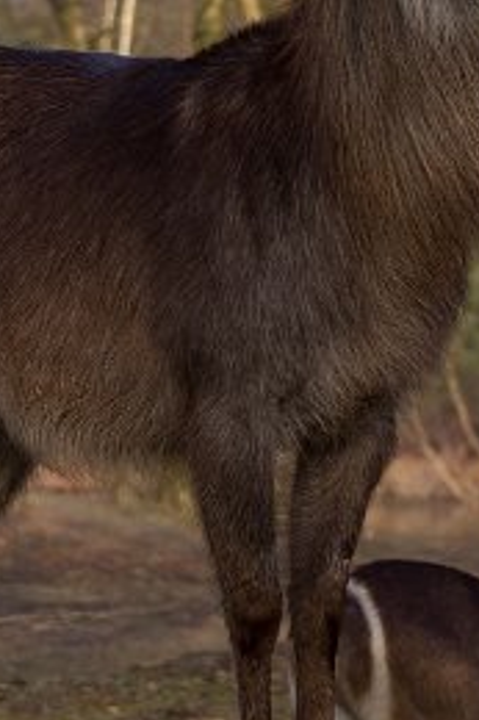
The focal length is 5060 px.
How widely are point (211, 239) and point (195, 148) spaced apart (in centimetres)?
45

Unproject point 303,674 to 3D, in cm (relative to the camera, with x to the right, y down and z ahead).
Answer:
(14, 71, 1153)

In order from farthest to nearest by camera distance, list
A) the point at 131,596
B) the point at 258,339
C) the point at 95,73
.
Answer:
the point at 131,596, the point at 95,73, the point at 258,339

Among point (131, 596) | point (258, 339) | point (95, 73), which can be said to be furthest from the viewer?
point (131, 596)

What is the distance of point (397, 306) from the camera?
11.1 metres

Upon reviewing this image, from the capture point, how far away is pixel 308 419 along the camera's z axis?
1108cm

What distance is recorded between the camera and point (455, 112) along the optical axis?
36.9 ft

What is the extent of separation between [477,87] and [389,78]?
0.20 metres

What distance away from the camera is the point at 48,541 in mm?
44943

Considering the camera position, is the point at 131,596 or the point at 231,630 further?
the point at 131,596

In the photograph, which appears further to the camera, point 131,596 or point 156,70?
point 131,596

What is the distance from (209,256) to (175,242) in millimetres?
213

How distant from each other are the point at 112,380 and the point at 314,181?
32.7 inches

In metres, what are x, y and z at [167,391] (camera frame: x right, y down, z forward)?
(-0.16, 0.07, 11.46)

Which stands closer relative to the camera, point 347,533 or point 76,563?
point 347,533

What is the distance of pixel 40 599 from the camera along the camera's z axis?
35.7 metres

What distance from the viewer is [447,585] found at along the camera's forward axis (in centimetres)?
1834

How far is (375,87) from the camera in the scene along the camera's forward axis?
11.3m

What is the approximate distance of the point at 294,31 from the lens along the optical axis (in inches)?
463

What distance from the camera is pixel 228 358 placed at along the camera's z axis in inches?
432

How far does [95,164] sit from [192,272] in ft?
3.36

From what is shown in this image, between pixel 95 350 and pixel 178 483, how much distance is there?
97 cm

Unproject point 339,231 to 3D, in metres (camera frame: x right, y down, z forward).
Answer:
(0.22, -0.28, 11.07)
